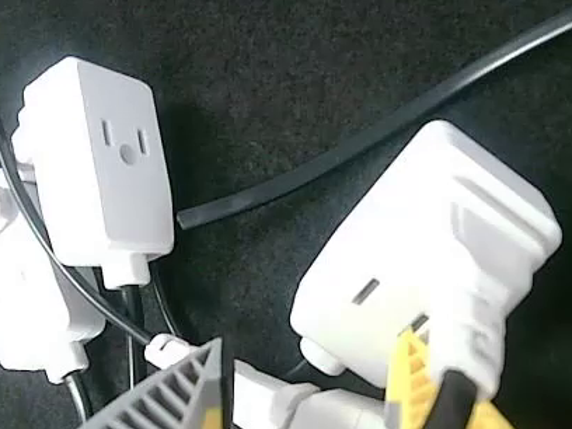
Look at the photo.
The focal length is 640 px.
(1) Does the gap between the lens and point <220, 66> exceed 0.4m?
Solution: no
